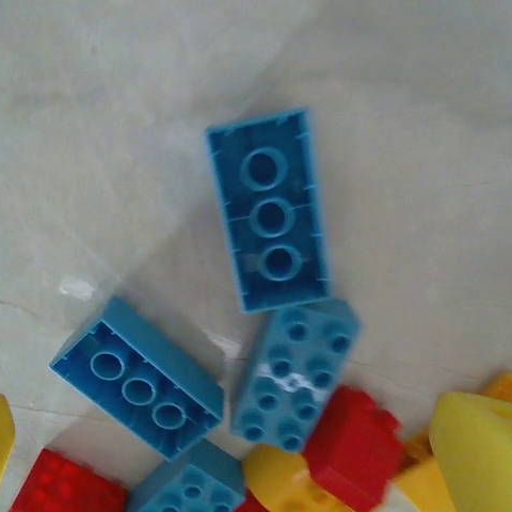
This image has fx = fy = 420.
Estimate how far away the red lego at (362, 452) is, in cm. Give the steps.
True size ≈ 3.6 cm
Opposite edges: (316, 428), (396, 470)
Size in pixels = sqrt((396 - 316)^2 + (470 - 428)^2) = 90 px
Distance from the camera = focal length * true size / size in pixels = 420 * 3.6 / 90 = 16.8 cm
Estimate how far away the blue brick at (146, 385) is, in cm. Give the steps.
True size ≈ 6.5 cm
Opposite edges: (80, 328), (204, 435)
Size in pixels = sqrt((204 - 80)^2 + (435 - 328)^2) = 164 px
Distance from the camera = focal length * true size / size in pixels = 420 * 6.5 / 164 = 16.6 cm
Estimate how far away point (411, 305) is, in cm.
17.0
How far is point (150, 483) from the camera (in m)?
0.195
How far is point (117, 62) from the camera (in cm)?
14.2
